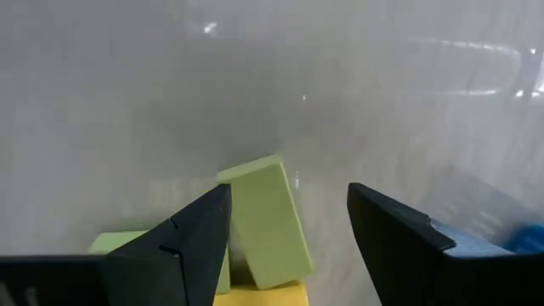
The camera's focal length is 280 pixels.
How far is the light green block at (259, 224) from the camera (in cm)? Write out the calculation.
True span ≈ 3.1 cm
Endpoints: (235, 232), (297, 213)
Apparent span = √((297 − 235)² + (232 − 213)²) = 65 px
Distance from the camera = focal length × true span ÷ apparent span = 280 × 3.1 ÷ 65 = 13.4 cm
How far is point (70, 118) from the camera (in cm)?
12.2
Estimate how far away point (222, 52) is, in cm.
12.1
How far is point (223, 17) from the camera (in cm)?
11.7
